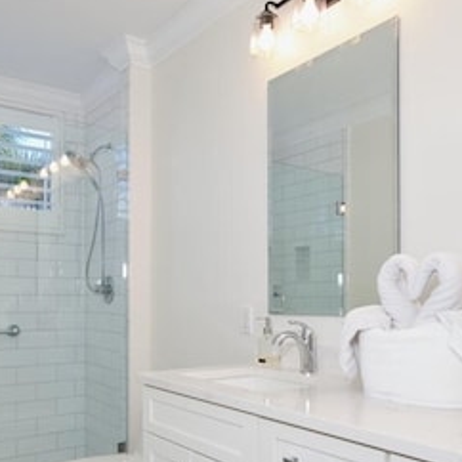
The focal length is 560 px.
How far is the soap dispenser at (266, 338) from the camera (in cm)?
203.8
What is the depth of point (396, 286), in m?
1.479
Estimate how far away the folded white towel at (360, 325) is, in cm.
147.3
